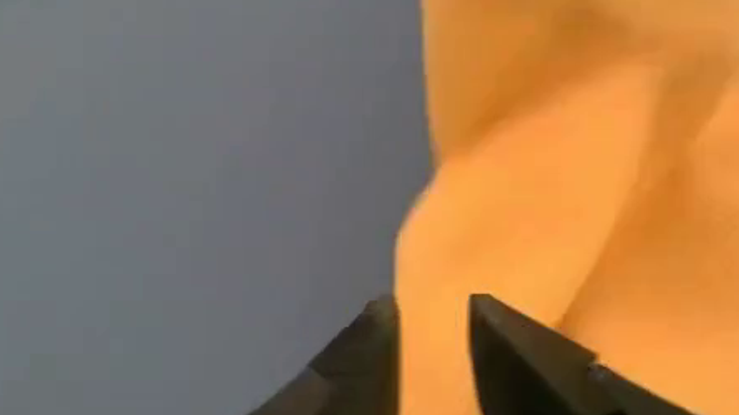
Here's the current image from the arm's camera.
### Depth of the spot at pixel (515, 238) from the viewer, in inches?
That's 7.1 in.

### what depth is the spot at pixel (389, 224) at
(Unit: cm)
23.7 cm or so.

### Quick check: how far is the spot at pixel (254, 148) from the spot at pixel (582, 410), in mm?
About 233 mm, straight-line.

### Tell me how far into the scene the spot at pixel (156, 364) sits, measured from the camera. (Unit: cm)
Approximately 19.4 cm.

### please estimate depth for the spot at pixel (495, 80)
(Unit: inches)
The spot at pixel (495, 80) sits about 8.0 in away.

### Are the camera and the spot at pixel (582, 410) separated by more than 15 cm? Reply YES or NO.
NO

